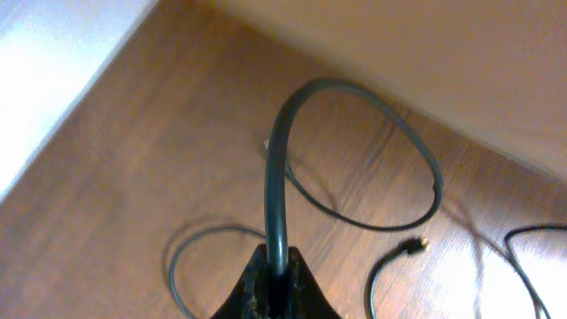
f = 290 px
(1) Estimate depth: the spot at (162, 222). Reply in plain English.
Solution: In this image, the depth of the spot at (162, 222) is roughly 37.8 cm.
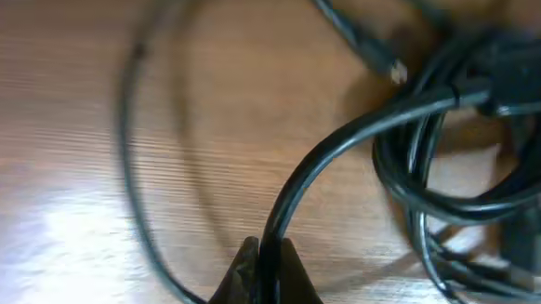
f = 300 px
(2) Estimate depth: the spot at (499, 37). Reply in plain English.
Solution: In this image, the depth of the spot at (499, 37) is roughly 11.6 cm.
